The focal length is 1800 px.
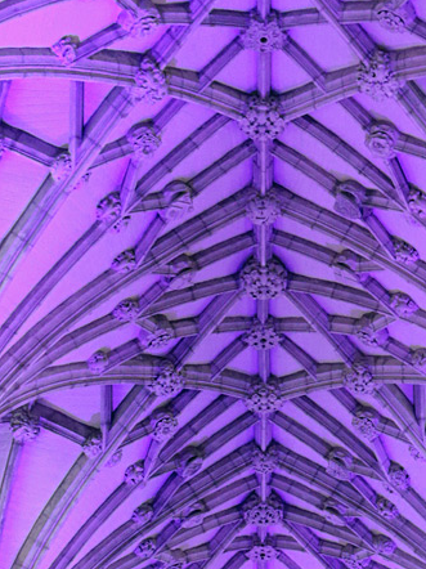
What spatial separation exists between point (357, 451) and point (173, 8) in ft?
32.0

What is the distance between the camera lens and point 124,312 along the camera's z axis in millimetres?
26688

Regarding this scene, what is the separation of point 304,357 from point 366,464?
247cm

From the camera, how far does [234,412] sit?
3007cm

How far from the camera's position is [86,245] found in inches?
997

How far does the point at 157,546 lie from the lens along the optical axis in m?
31.3

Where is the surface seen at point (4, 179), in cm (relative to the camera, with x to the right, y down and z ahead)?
(-277, -139, 2413)

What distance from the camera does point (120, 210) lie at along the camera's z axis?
25.0 meters

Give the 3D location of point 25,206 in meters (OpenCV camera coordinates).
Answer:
(-2.52, -1.04, 24.30)

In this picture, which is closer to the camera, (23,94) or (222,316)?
(23,94)

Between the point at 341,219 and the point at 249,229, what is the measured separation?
1550 millimetres

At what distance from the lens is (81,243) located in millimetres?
25266

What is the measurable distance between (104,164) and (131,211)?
961 millimetres

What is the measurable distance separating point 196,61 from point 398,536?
1030cm

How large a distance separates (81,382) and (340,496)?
19.4ft

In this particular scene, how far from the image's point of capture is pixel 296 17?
23.4 m

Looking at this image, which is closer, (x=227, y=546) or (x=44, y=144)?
(x=44, y=144)

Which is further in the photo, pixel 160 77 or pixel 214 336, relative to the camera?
pixel 214 336

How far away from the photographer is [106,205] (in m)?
24.8

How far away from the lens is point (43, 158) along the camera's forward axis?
23.8 meters

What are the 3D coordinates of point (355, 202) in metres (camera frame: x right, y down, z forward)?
(2.01, -1.15, 25.32)
